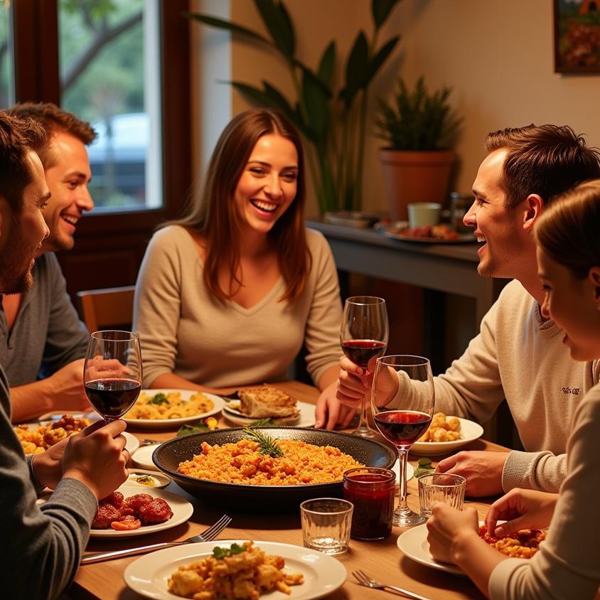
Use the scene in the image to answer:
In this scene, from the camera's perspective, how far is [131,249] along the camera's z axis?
469cm

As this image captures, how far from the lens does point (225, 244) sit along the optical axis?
9.54ft

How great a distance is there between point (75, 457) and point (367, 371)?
694mm

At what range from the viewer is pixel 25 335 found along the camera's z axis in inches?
104

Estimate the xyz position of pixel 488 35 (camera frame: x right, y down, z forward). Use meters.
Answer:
(0.75, -1.05, 4.03)

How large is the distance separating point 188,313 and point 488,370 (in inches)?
37.3

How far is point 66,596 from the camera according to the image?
1.49 meters

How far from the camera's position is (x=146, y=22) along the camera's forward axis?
15.2ft

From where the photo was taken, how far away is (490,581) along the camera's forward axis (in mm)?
1347

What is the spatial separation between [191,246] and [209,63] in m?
1.97

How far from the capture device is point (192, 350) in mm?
2842

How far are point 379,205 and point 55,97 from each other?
152 cm

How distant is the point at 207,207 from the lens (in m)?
2.97

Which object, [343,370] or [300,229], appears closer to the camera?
[343,370]

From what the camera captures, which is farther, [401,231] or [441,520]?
[401,231]

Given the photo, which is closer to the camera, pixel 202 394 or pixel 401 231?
pixel 202 394

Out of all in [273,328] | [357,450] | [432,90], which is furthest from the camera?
[432,90]

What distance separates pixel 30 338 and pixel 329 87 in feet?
7.64

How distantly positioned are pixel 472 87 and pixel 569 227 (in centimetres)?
290

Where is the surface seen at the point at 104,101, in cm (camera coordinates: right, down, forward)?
(-88, -89, 457)

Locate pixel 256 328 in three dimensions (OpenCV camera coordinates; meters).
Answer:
(-0.12, 0.08, 2.86)

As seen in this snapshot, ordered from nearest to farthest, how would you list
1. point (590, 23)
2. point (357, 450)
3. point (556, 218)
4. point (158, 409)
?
point (556, 218) < point (357, 450) < point (158, 409) < point (590, 23)

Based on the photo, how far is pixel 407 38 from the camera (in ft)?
14.6
